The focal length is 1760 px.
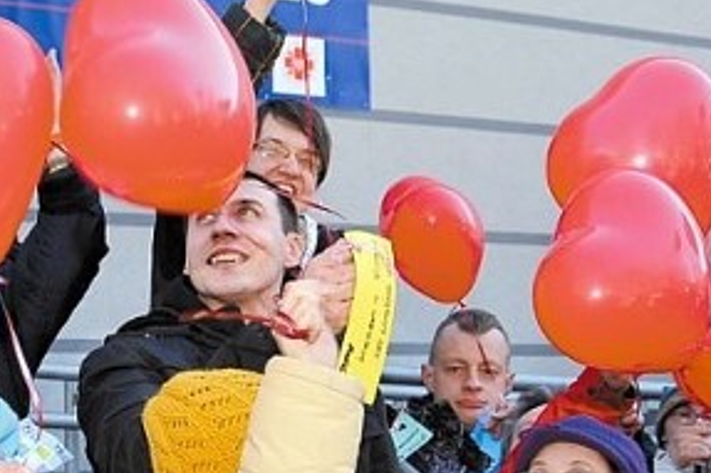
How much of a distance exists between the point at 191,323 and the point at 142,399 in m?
0.27

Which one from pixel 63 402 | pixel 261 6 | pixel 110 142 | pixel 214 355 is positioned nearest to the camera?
pixel 110 142

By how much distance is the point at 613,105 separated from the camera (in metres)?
3.34

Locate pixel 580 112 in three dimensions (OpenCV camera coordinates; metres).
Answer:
(0.44, -0.24, 3.44)

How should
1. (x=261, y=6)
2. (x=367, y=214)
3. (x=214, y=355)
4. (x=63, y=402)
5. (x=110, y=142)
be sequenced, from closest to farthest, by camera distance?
1. (x=110, y=142)
2. (x=214, y=355)
3. (x=261, y=6)
4. (x=63, y=402)
5. (x=367, y=214)

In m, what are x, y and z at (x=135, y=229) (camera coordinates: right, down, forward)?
(-0.79, -0.03, 6.33)

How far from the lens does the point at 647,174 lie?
3127mm

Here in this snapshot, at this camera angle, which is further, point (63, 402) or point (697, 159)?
point (63, 402)

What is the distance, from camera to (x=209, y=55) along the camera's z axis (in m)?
2.53

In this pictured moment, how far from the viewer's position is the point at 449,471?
4641 millimetres

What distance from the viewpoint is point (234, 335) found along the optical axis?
3.12 meters

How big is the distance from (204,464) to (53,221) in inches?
41.0

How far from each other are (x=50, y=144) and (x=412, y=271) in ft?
6.26

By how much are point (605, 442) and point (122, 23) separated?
1140mm

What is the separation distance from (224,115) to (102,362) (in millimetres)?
731

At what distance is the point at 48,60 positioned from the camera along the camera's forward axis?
2.61 meters

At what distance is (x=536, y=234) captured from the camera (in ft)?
24.1

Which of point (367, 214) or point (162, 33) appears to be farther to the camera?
point (367, 214)

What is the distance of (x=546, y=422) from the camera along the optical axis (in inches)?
131

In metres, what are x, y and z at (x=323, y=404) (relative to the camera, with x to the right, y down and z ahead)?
(-0.04, 0.22, 2.27)

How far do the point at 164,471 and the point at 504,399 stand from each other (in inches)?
93.9

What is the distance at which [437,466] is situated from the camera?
4641 mm

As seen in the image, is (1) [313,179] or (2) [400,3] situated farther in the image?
(2) [400,3]
